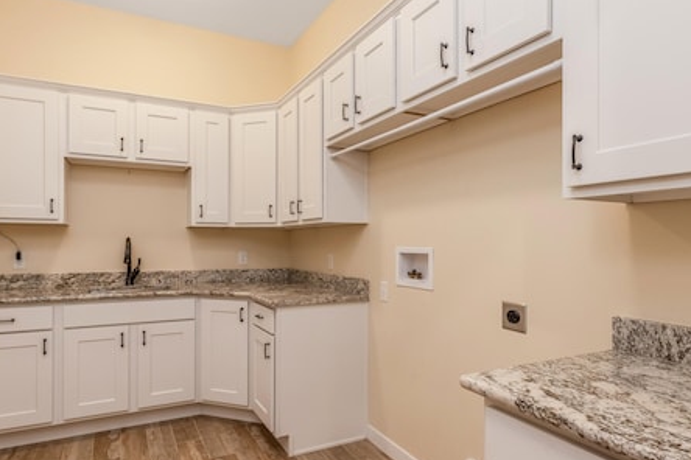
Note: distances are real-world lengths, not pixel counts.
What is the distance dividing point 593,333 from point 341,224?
69.5 inches

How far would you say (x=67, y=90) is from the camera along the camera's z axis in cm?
292

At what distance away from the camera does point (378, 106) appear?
6.94 feet

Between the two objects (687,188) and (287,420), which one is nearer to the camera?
(687,188)

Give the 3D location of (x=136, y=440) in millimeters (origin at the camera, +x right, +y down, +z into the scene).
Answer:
(-1366, 1377, 2629)

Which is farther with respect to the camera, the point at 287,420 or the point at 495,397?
the point at 287,420

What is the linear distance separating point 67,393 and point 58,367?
0.18 meters

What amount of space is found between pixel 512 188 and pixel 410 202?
0.69 m

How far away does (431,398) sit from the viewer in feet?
7.08

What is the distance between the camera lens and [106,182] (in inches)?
129

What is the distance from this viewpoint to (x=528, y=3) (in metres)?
1.36

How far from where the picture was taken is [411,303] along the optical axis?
7.65 feet

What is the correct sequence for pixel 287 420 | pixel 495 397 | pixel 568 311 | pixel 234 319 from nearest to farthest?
pixel 495 397 → pixel 568 311 → pixel 287 420 → pixel 234 319

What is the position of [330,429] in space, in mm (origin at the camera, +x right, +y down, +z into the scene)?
(-95, 1257, 2565)

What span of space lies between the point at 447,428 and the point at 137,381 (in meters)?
2.08

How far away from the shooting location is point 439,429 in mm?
2093

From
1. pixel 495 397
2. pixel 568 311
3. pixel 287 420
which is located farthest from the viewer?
pixel 287 420

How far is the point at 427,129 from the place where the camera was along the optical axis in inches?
88.2

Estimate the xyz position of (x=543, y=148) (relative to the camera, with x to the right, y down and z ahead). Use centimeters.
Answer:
(75, -30, 163)

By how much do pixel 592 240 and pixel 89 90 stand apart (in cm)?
321

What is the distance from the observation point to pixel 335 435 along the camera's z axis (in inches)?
101

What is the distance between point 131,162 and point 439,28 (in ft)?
7.89

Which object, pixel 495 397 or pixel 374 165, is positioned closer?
pixel 495 397
